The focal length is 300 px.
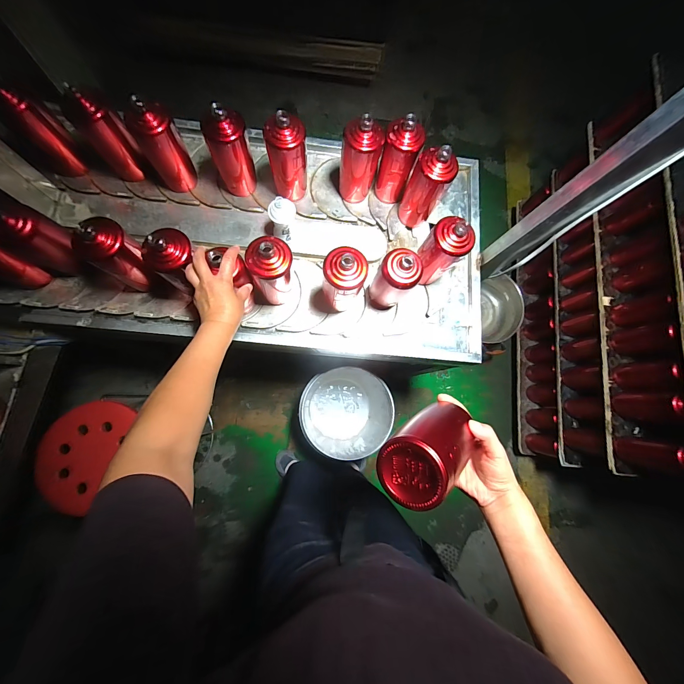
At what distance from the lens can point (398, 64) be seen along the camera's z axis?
1692 millimetres

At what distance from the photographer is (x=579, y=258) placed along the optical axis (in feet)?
4.092

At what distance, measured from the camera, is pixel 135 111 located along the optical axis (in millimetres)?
572

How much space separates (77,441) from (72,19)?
1.230 m

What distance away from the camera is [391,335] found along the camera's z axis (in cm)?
74.7

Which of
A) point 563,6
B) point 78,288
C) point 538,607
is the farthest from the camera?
point 563,6

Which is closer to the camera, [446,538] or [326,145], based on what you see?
[326,145]

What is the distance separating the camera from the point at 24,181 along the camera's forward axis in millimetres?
617

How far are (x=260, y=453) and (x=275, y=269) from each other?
39.31 inches

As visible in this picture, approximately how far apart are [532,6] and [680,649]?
283.8cm

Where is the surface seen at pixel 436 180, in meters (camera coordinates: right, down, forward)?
(0.197, -0.336, 0.630)

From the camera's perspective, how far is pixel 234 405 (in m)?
1.331

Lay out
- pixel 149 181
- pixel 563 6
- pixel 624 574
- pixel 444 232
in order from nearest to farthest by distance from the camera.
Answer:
pixel 444 232 → pixel 149 181 → pixel 624 574 → pixel 563 6

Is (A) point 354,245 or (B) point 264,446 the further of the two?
(B) point 264,446

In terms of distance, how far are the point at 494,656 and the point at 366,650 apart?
99 millimetres

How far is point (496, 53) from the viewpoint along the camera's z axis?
1654 mm

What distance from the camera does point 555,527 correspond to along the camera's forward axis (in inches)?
54.32

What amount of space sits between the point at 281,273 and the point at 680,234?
1.016 meters

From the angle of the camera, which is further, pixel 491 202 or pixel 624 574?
pixel 491 202

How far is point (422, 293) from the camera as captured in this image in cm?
73.0

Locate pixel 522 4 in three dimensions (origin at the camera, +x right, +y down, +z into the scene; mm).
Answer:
(891, -1664, 1501)

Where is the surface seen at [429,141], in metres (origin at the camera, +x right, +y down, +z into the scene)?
(0.512, -1.167, 1.771)

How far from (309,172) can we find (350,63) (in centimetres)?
139.8
